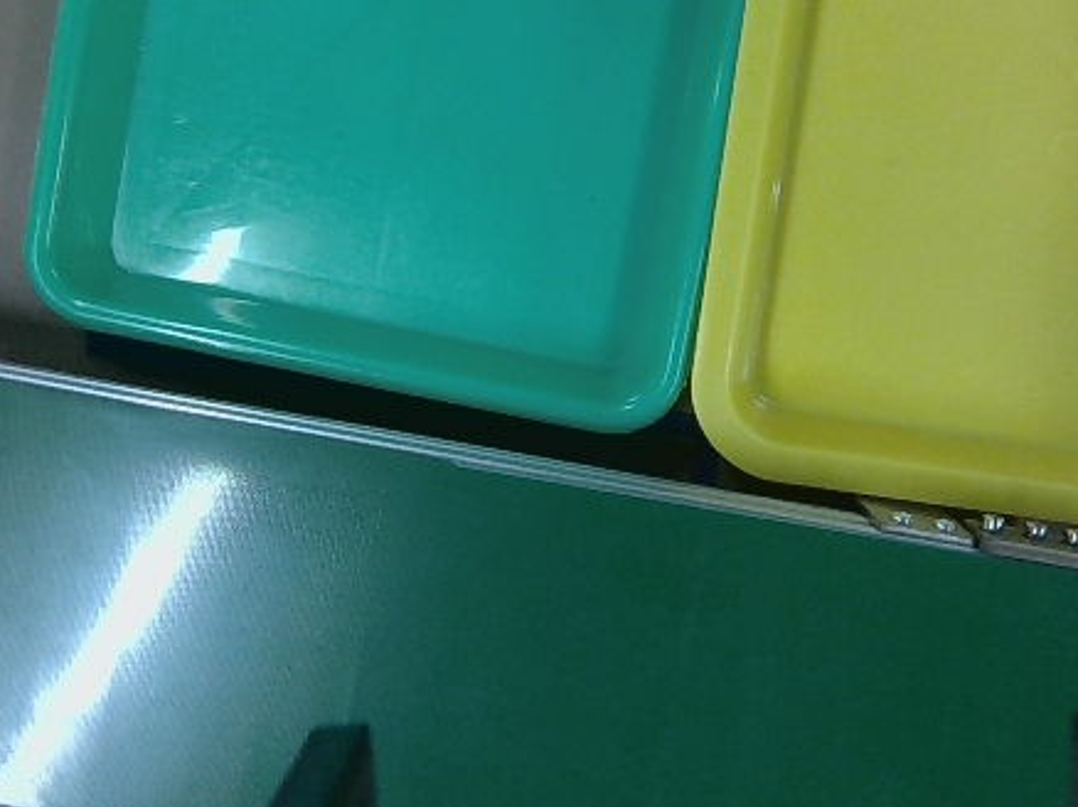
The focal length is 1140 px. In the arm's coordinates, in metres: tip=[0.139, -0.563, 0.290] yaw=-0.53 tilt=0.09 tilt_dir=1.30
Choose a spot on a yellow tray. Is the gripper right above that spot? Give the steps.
Yellow tray: at (1064, 232)
Where the gripper would land: (684, 487)
Error right in the picture: about 0.148 m
Error up in the picture: about 0.086 m
Picture right, in the arm's axes = (cos(yaw), sin(yaw)) = (cos(-0.53), sin(-0.53)) = (0.863, -0.506)
Picture up, in the arm's axes = (-sin(yaw), cos(yaw)) = (0.506, 0.863)
Move = error right * picture right + error up * picture up = 0.148 * (0.863, -0.506) + 0.086 * (0.506, 0.863) = (0.171, -0.001) m
New position = tip + move = (0.139, -0.563) + (0.171, -0.001) = (0.310, -0.564) m
Length of the move = sqrt(0.171^2 + (-0.001)^2) = 0.171 m
Lined up (within 0.02 m)? 0.171 >= 0.02, so no
